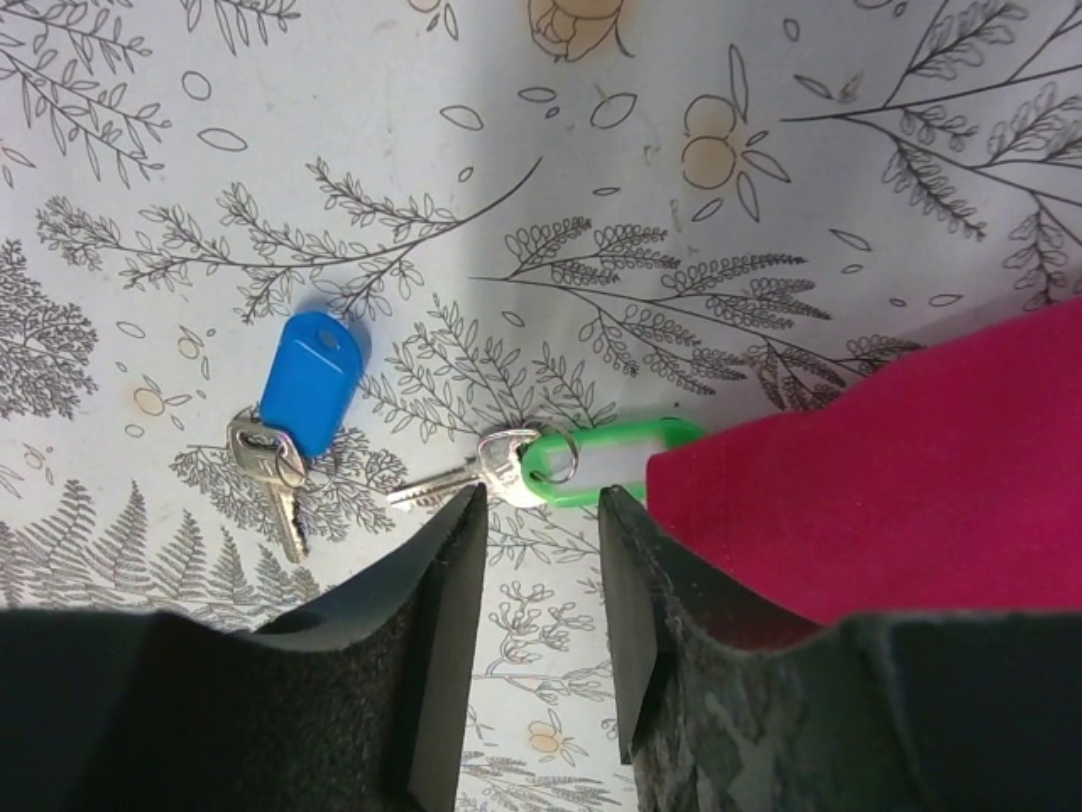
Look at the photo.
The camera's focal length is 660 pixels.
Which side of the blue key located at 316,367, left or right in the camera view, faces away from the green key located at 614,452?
Left.

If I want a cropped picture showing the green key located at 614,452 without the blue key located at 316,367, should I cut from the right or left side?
Left.

